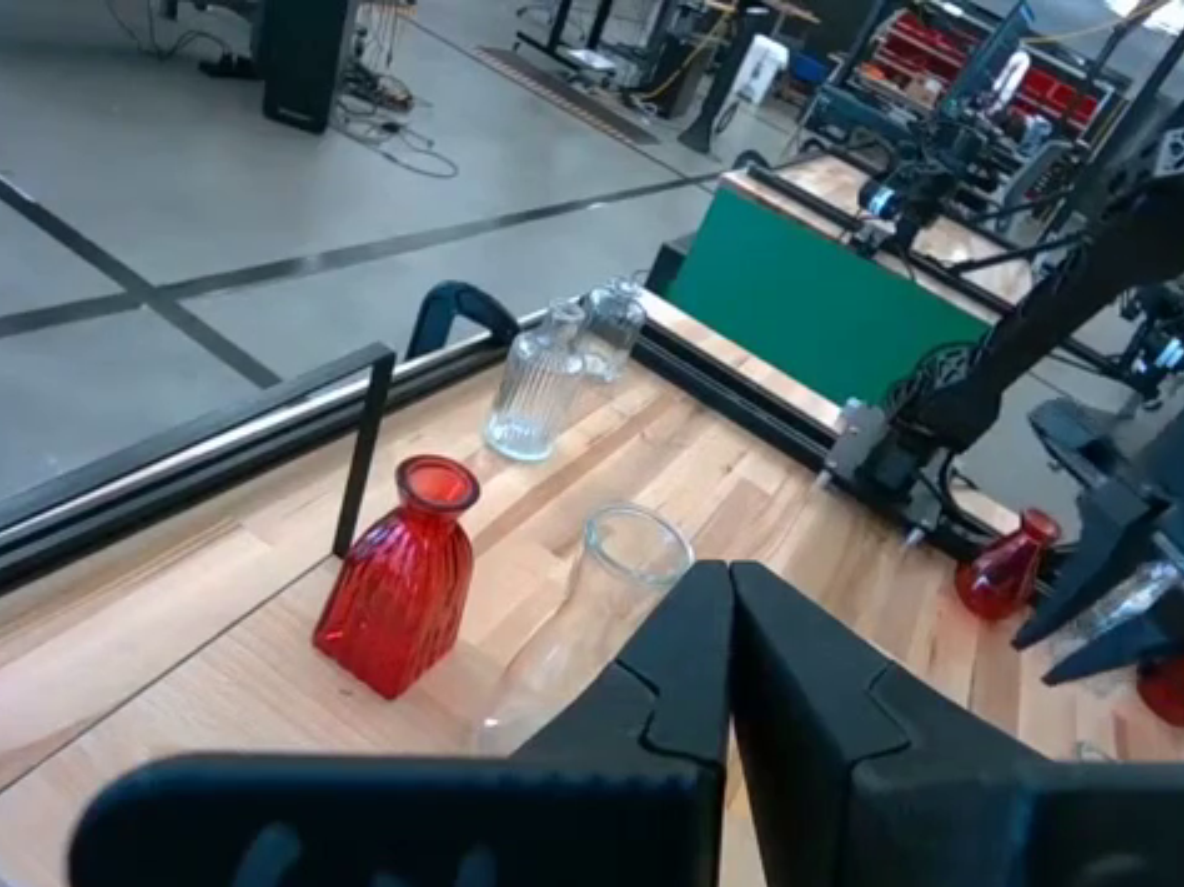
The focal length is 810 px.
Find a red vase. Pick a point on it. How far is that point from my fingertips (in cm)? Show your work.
Where the fingertips would meet: pixel (736, 598), depth: about 11.0 cm
Red vase: pixel (393, 610), depth: about 37.2 cm
Forward = object depth - fingertip depth = 37.2 - 11.0 = 26.2 cm
Right of the fingertips: about -13.4 cm
Down from the fingertips: about 5.2 cm
Distance = sqrt(forward^2 + right^2 + down^2) = sqrt(26.2^2 + (-13.4)^2 + 5.2^2) = 29.9 cm
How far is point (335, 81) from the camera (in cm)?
330.1
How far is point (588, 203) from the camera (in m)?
4.009
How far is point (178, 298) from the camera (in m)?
2.100
